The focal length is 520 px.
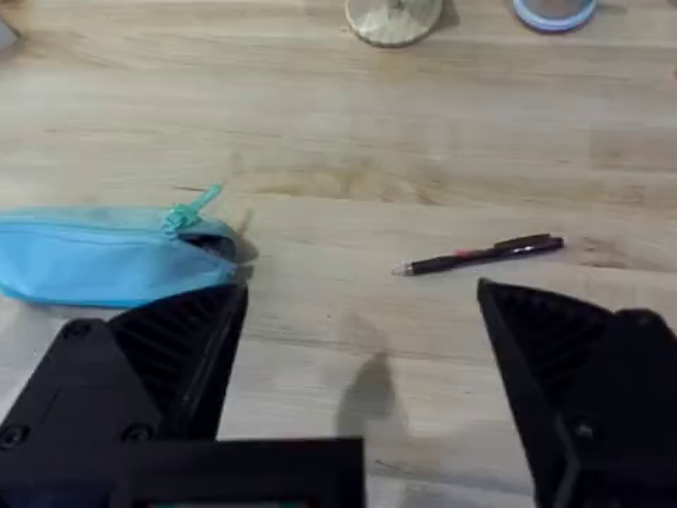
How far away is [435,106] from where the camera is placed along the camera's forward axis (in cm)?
49.2

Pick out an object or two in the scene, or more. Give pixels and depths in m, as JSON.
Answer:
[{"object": "pen", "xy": [480, 254], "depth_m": 0.431}]

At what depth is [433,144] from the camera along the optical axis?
0.478 m

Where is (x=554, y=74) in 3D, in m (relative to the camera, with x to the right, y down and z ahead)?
(0.208, -0.173, 0.486)

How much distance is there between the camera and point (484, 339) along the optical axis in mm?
414

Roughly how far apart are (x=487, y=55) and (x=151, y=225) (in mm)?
354

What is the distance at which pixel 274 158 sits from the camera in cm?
49.7

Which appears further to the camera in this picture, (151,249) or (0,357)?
(0,357)

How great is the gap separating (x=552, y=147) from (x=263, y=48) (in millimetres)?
310

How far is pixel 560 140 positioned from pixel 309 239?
245mm

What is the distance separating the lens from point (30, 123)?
553 millimetres

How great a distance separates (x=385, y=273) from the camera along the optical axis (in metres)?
0.443

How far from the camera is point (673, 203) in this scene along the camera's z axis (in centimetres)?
42.8

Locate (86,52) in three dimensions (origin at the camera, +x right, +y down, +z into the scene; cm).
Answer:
(-27.7, -22.2, 57.6)

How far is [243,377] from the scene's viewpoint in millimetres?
431

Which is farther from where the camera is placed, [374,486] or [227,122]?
[227,122]

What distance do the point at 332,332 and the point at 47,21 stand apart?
1.633ft

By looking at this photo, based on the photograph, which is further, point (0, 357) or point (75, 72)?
point (75, 72)
